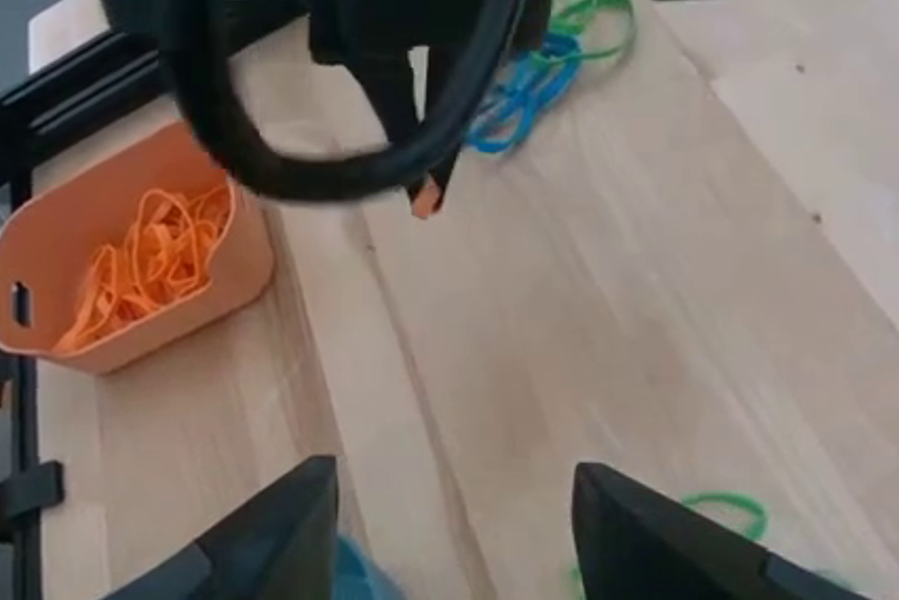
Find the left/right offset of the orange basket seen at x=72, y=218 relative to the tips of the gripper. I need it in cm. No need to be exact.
Around 21 cm left.

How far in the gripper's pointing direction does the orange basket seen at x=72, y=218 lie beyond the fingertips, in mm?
Roughly 316 mm.

